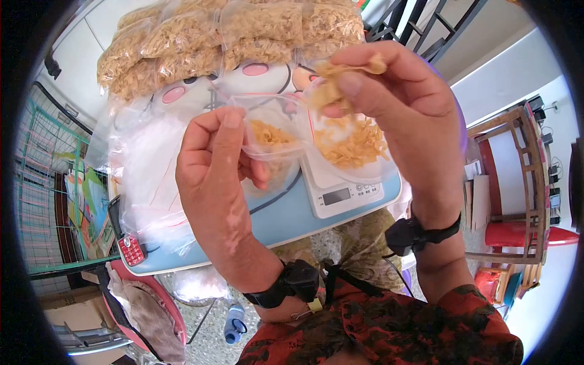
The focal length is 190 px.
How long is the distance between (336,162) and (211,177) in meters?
0.189

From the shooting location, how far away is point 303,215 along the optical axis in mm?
305

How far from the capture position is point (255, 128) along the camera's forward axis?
17.8cm

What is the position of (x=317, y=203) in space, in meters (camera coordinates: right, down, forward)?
(0.027, 0.032, 0.283)

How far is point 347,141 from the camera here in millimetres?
282

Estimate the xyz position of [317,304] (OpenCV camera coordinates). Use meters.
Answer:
(0.026, 0.181, 0.234)

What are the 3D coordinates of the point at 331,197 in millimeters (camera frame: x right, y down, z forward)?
(50, 24, 292)

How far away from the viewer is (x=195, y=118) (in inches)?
5.59

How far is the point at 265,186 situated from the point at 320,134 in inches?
5.81

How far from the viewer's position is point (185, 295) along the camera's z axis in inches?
22.89

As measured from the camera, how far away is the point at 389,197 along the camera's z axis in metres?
0.324

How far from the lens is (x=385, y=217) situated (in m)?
0.373

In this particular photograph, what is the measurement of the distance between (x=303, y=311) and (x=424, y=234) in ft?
0.648

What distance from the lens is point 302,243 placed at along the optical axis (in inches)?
12.69

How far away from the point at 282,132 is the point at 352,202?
0.165m

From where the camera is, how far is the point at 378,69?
98 millimetres
